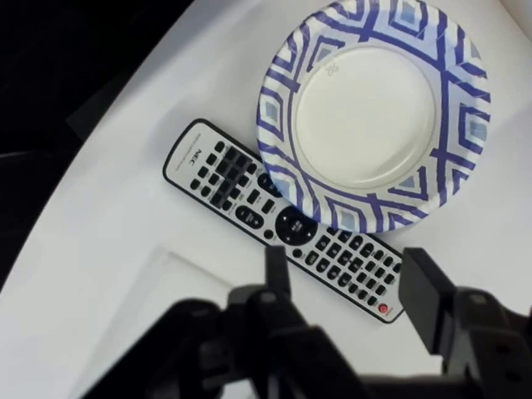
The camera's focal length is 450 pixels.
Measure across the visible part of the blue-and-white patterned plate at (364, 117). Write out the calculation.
True size ≈ 14.6 cm
Opposite edges: (257, 116), (488, 116)
Size in pixels = 488 − 257 = 231 px
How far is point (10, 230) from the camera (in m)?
1.100
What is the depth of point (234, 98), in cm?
31.8
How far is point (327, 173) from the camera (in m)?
0.328
